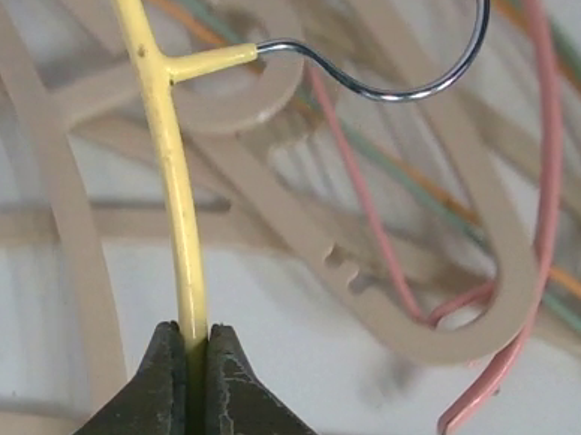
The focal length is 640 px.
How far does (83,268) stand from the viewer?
27.0cm

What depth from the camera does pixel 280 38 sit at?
31.9 cm

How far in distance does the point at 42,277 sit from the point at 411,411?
0.177 metres

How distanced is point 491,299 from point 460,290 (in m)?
0.019

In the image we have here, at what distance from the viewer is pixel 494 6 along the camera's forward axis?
35.6cm

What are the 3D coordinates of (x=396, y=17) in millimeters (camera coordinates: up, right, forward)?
(89, 46, 302)

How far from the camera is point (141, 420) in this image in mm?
86

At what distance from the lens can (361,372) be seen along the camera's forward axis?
29.6cm

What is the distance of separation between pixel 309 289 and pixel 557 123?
0.443ft

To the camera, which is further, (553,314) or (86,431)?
(553,314)

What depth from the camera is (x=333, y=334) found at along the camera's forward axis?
298mm

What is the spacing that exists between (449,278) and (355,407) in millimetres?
73

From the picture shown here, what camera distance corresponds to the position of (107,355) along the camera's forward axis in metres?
0.268

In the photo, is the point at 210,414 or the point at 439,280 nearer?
the point at 210,414

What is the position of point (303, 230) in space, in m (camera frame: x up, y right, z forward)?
(-0.006, 0.005, 0.281)

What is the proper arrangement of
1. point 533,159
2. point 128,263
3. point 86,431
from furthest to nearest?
point 533,159
point 128,263
point 86,431

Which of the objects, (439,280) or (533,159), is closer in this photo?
(439,280)

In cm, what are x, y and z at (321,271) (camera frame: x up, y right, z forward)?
(-2.3, 1.2, 27.6)

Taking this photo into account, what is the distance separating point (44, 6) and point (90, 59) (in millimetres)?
36

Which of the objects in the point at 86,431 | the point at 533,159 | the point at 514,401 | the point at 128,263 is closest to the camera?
the point at 86,431

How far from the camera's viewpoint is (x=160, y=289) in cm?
28.6

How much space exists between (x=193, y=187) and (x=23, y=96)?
87mm

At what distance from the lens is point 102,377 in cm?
26.4
